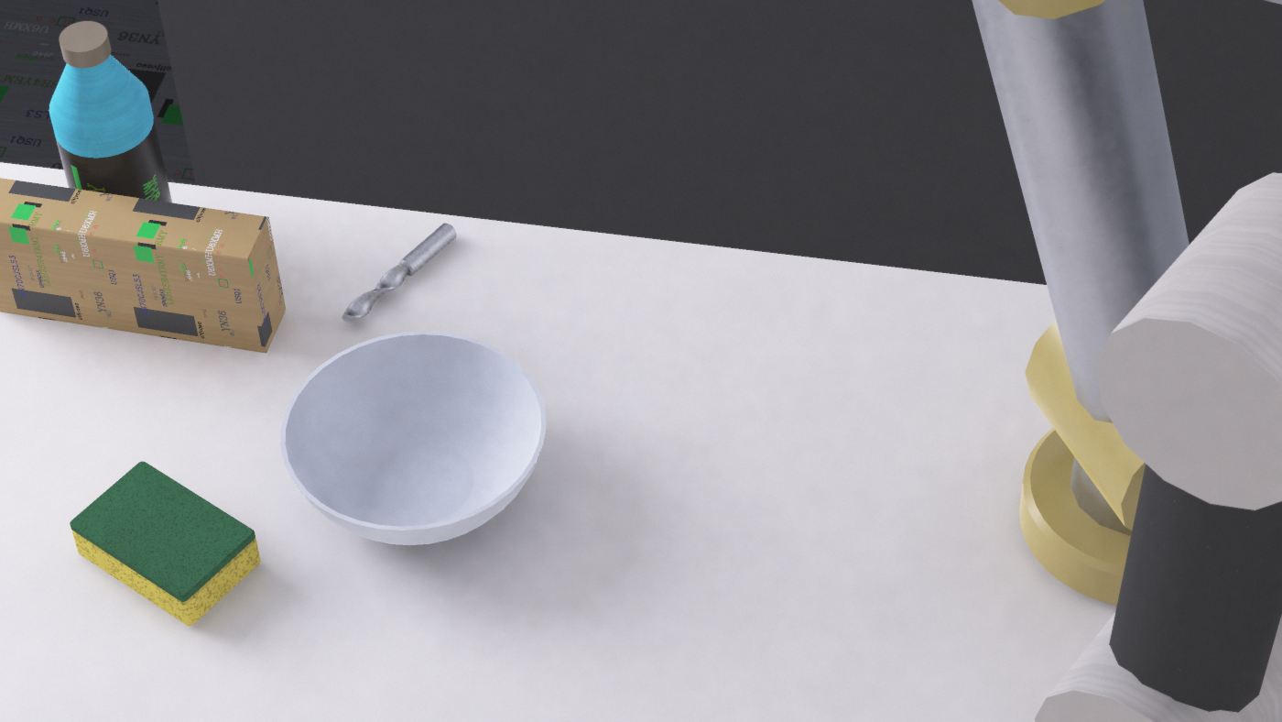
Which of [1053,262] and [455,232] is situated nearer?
[1053,262]

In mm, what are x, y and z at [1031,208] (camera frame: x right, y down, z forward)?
(198, -77, 1324)

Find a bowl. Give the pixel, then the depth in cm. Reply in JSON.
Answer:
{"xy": [414, 436], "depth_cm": 162.2}

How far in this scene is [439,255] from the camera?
173.9 centimetres

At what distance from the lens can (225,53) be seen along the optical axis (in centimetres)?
218.9

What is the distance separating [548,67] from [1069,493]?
74.8 cm

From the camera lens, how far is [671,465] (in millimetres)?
1606

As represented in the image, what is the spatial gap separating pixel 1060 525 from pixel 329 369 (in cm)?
45.2

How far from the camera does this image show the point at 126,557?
1530 mm

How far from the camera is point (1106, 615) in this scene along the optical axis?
4.983ft

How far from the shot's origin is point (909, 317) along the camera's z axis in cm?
168.7

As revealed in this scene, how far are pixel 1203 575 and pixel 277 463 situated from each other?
2.125 ft

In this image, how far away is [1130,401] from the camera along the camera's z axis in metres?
1.12

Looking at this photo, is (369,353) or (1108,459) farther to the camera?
(369,353)

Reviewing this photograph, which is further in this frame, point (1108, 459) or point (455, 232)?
point (455, 232)

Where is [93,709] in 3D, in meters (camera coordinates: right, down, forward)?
(-0.313, 0.200, 1.493)

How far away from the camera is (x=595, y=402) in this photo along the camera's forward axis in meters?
1.64

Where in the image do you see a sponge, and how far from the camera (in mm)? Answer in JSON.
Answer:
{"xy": [166, 542], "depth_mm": 1537}

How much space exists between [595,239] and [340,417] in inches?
9.32
